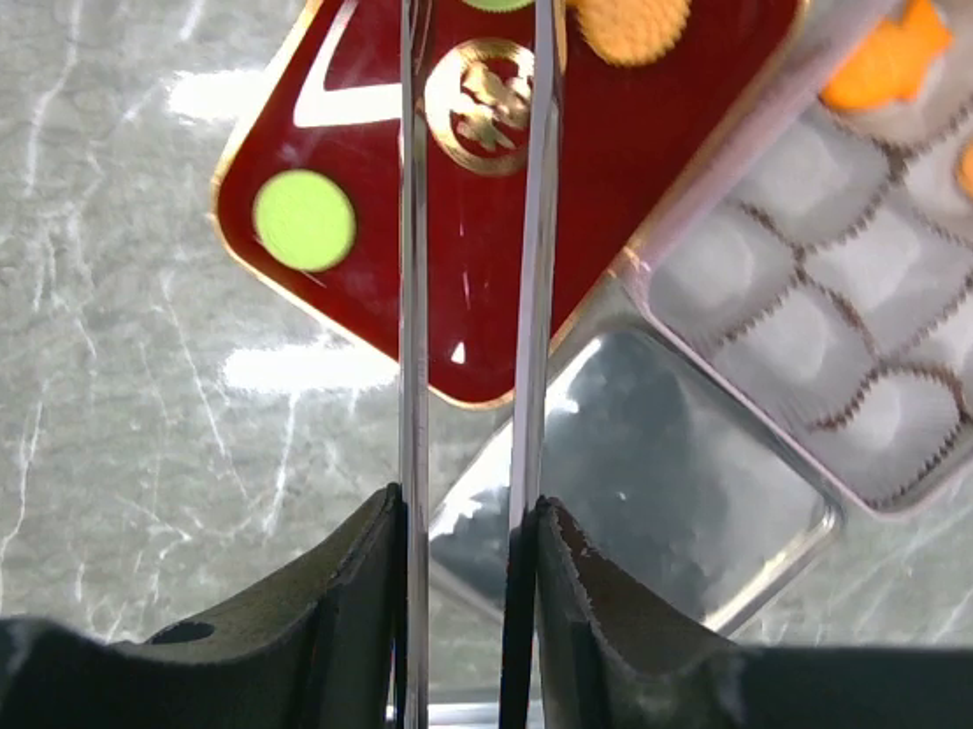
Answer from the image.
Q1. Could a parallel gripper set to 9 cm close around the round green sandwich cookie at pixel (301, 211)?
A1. yes

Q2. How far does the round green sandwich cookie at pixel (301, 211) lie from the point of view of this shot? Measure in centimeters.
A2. 31.1 cm

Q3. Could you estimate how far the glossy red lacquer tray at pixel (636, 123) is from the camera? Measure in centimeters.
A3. 30.6 cm

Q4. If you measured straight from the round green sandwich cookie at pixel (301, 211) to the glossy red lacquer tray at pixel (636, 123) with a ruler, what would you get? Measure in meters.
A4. 0.156 m

